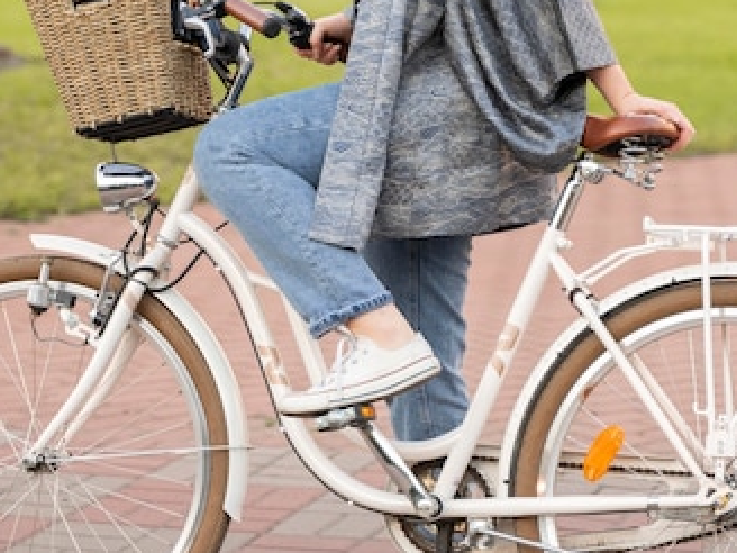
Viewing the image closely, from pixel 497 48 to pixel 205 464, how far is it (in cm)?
117

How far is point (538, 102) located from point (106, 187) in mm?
1011

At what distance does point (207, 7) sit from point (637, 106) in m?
0.82

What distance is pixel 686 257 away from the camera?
62.8 ft

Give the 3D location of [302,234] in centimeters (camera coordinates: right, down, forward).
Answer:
(-12, -7, 884)

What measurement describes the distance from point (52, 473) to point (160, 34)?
1.15 meters

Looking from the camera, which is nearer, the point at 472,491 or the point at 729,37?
the point at 472,491

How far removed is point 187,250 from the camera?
9797mm

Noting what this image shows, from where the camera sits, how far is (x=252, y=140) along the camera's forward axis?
8.89 m

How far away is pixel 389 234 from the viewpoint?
29.5 feet

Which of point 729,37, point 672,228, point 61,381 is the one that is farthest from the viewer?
point 729,37

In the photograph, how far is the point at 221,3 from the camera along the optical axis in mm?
9027

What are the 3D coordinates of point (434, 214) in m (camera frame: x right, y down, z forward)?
(0.12, -0.11, 8.92)

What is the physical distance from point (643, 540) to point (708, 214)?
14.0 m

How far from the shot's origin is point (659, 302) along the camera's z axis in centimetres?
870

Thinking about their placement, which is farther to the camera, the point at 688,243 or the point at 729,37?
the point at 729,37

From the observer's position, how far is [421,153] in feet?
29.0

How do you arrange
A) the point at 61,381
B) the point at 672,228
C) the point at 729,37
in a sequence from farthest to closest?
1. the point at 729,37
2. the point at 61,381
3. the point at 672,228

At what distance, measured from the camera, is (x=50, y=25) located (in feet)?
29.6

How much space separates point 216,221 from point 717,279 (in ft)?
5.09

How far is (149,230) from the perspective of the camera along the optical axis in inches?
379

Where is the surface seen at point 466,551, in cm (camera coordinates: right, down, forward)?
(18, 50, 915)
